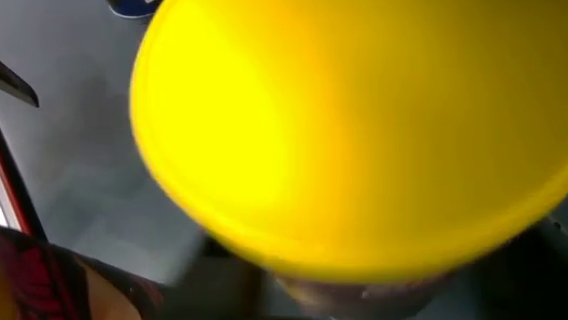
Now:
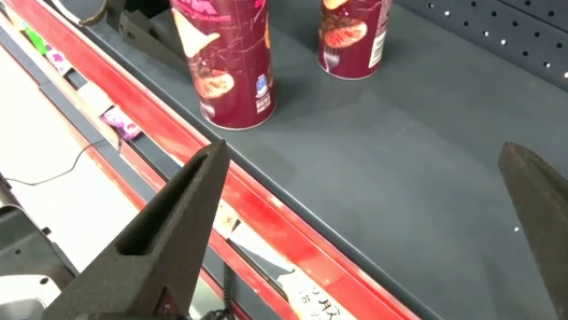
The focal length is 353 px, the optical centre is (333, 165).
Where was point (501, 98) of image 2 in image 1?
out of view
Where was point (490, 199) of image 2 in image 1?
out of view
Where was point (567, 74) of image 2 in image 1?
out of view
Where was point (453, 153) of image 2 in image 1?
out of view
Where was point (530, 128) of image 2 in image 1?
out of view
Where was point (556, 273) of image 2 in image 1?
on the gripper
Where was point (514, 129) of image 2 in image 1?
out of view
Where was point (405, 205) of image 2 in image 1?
out of view
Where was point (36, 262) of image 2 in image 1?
out of view
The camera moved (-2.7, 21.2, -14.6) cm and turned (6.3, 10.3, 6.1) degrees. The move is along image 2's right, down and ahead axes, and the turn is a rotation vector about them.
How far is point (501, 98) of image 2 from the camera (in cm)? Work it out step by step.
Same point in image 1: out of view, so can't triangulate
Estimated depth ≈ 34.4 cm
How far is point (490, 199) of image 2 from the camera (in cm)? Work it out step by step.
Same point in image 1: out of view, so can't triangulate
Estimated depth ≈ 27.4 cm
